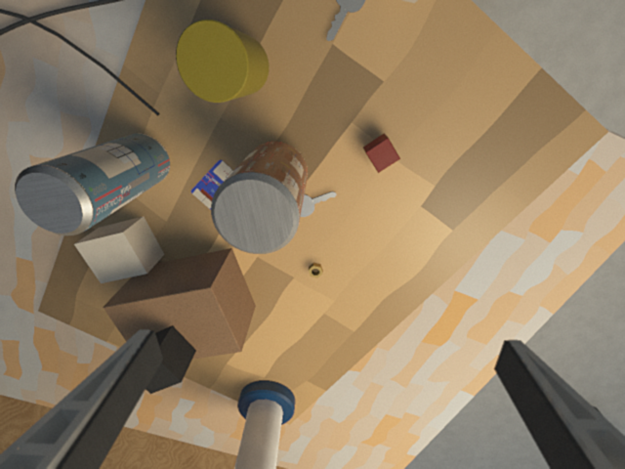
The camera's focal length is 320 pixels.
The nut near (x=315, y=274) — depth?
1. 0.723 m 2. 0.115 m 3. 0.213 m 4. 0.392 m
4

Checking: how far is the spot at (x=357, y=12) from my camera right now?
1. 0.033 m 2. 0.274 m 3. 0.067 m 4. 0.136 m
2

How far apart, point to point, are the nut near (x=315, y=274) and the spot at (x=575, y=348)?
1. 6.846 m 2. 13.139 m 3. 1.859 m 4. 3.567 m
3

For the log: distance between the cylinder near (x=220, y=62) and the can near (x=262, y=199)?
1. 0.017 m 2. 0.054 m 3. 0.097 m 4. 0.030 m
3

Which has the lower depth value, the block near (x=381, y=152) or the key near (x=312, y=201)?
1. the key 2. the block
2

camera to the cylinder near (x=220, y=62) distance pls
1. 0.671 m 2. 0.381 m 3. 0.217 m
3

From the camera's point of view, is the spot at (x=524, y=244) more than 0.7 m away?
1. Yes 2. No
2

